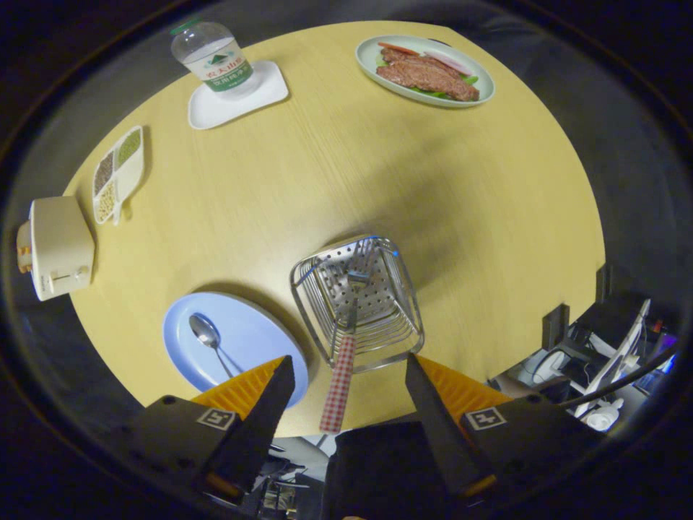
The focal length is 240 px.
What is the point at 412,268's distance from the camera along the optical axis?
25.4 centimetres

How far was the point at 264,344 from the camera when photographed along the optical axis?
253 millimetres

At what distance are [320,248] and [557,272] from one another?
1.151 ft

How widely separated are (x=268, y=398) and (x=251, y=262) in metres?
0.189

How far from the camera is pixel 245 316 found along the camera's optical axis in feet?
0.803

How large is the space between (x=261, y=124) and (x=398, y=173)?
182 mm

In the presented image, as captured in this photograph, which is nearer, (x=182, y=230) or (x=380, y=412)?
(x=182, y=230)

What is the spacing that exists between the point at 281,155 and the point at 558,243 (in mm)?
407

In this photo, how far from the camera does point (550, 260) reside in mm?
253

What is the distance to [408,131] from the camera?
0.786 ft

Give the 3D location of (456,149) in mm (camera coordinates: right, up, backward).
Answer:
(134, 160, -242)

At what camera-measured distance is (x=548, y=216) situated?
247 mm

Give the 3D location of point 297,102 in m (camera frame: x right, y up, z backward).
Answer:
(-0.065, 0.227, -0.230)

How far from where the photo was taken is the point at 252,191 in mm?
242

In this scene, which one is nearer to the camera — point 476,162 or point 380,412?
point 476,162

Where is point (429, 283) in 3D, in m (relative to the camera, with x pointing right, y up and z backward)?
(0.094, -0.030, -0.256)

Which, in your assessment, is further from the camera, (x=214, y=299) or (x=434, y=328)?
(x=434, y=328)

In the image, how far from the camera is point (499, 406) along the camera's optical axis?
0.201 feet

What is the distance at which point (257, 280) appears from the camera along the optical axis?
0.832ft

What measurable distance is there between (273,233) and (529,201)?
1.106 feet

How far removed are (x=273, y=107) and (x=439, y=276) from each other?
317mm
